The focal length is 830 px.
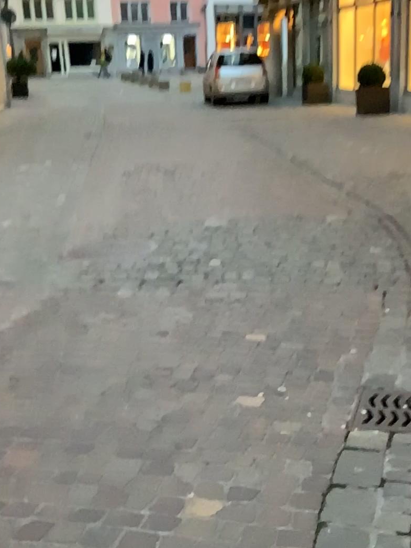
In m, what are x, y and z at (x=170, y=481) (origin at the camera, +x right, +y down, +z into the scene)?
(-0.11, 0.67, 2.67)

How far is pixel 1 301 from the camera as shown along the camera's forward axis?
15.9 ft

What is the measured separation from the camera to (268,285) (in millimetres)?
4781

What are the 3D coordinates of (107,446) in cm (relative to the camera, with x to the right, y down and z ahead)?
(-35, 61, 295)

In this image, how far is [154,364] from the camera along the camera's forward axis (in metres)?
3.78

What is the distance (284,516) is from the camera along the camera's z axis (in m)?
2.43

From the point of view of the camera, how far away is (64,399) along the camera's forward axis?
3406mm

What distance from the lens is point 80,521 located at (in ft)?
8.06

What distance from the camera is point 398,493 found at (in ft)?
8.36

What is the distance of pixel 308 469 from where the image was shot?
2.72 m

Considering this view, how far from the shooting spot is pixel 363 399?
330 cm
